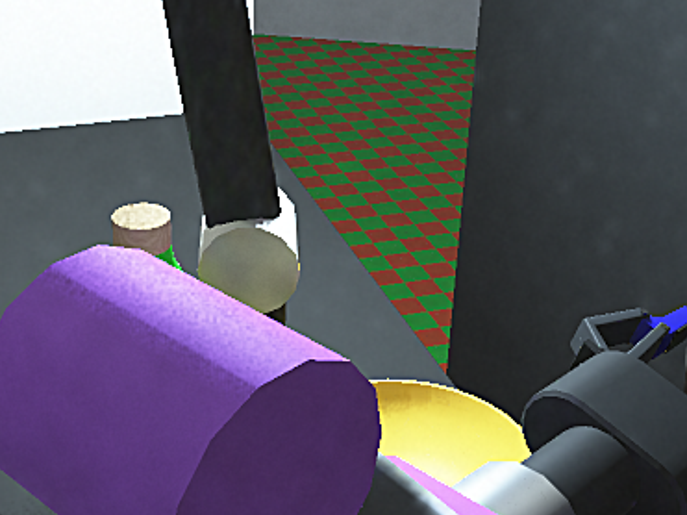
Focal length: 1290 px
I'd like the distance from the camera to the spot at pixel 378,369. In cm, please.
110.4cm

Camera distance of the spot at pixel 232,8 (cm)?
84.9cm

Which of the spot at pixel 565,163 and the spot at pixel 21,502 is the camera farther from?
the spot at pixel 565,163

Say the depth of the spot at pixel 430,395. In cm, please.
98.8cm

